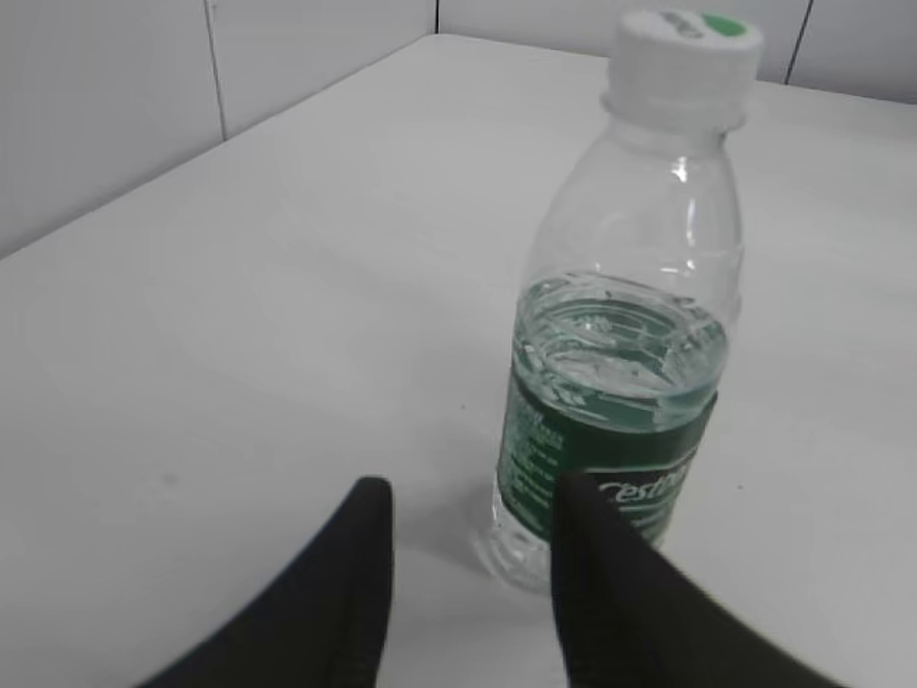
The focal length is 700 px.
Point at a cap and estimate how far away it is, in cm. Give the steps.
Location: (682, 68)
Endpoints: (611, 58), (752, 82)
Size in pixels = √((752 - 611)² + (82 - 58)²) = 143 px
Real size ≈ 3.1 cm
Depth = focal length · real size / size in pixels = 700 · 3.1 / 143 = 15.2 cm
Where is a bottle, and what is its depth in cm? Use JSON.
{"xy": [628, 304], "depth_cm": 17.2}
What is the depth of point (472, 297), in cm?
36.0
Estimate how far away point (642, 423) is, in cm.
18.1
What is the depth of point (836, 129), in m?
0.617
